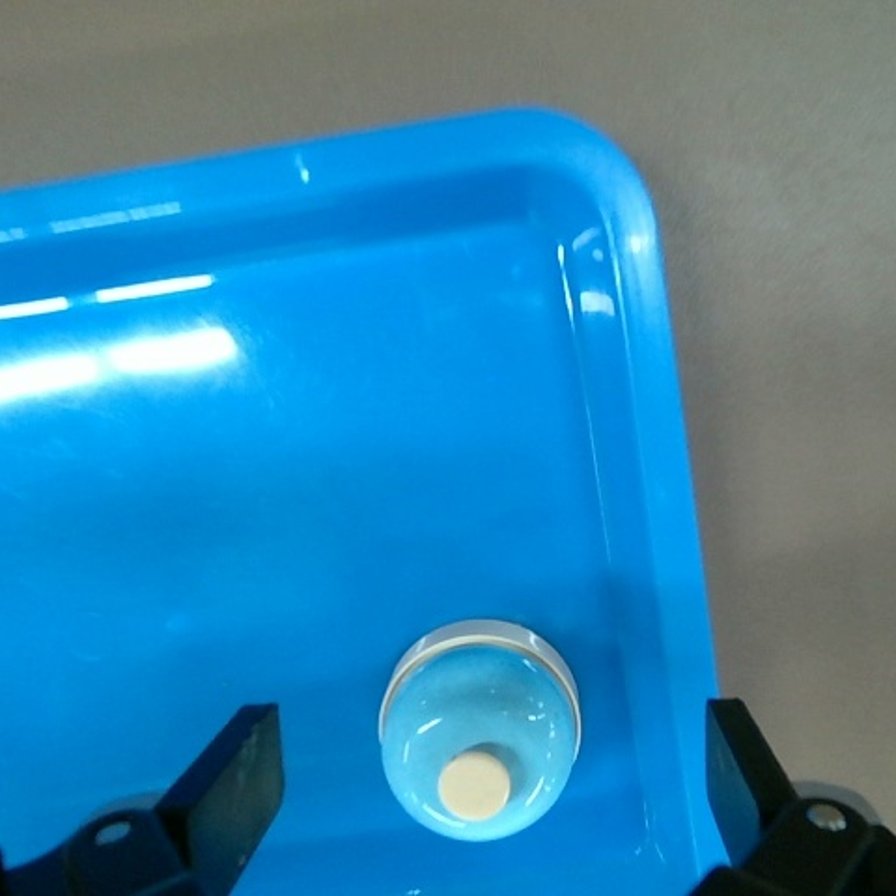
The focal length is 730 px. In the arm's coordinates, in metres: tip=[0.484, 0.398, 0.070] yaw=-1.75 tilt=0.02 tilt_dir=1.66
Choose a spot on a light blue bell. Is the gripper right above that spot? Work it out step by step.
Light blue bell: pixel (478, 753)
Where the gripper would land: (509, 608)
Offset right in the image ≈ -0.007 m
Offset up in the image ≈ -0.029 m
Image right, in the arm's axes = (cos(yaw), sin(yaw)) = (cos(-1.75), sin(-1.75)) = (-0.178, -0.984)
Image up, in the arm's axes = (-sin(yaw), cos(yaw)) = (0.984, -0.178)
Move = offset right * image right + offset up * image up = -0.007 * (-0.178, -0.984) + (-0.029) * (0.984, -0.178) = (-0.027, 0.012) m
New position = tip + move = (0.484, 0.398) + (-0.027, 0.012) = (0.457, 0.410) m
Length of the move = sqrt((-0.027)^2 + 0.012^2) = 0.030 m
Lined up (within 0.02 m)? 0.030 >= 0.02, so no
